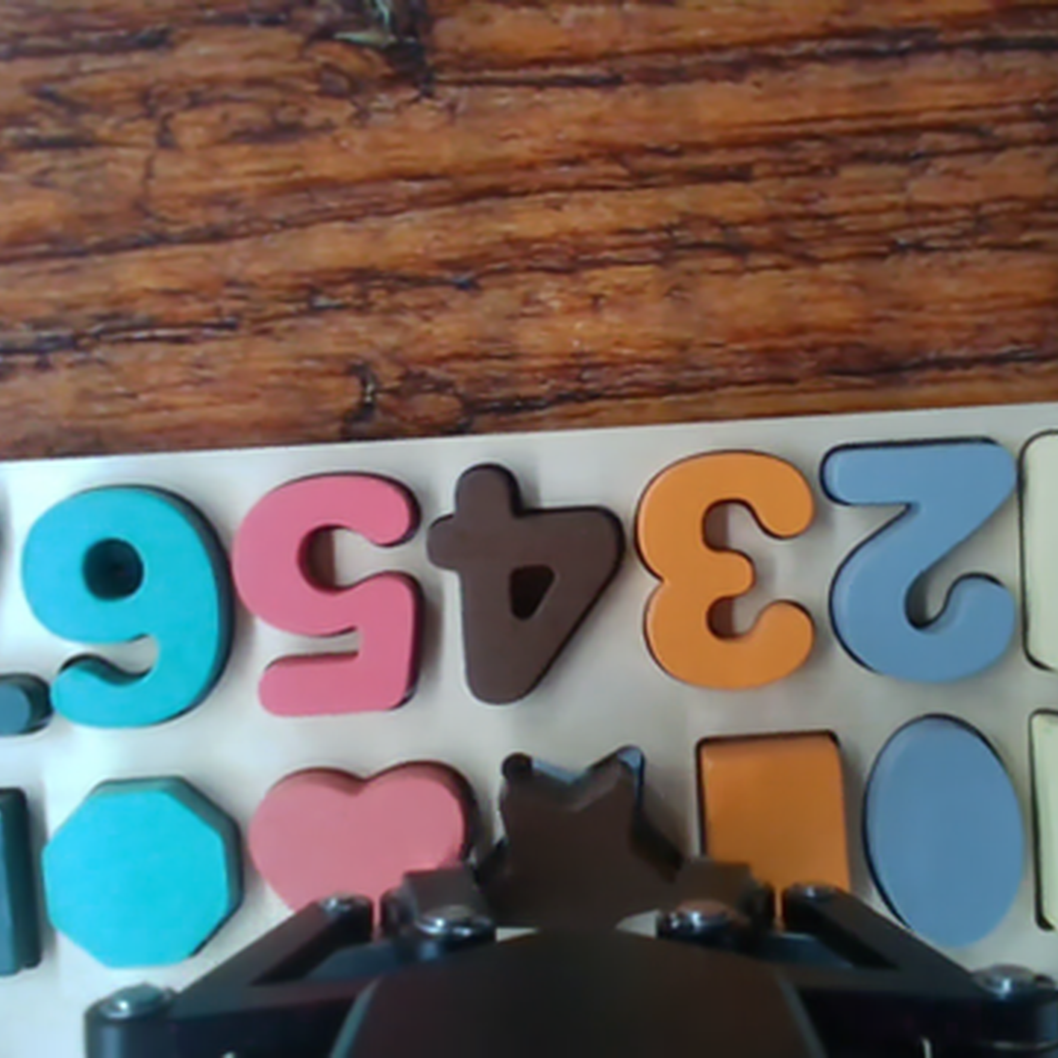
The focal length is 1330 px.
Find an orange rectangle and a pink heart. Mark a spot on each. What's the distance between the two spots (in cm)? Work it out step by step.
Orange rectangle: pixel (774, 809), depth ≈ 24.8 cm
Pink heart: pixel (362, 839), depth ≈ 24.9 cm
Difference across the image ≈ 7.7 cm
Depth difference = 24.9 − 24.8 = 0.1 cm
Total distance = √(difference across the image² + depth difference²) = √(7.7² + 0.1²) = 7.7 cm
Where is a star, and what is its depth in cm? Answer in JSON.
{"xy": [580, 818], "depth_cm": 21.9}
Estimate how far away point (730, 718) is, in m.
0.254
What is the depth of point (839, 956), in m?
0.156
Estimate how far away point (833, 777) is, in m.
0.247
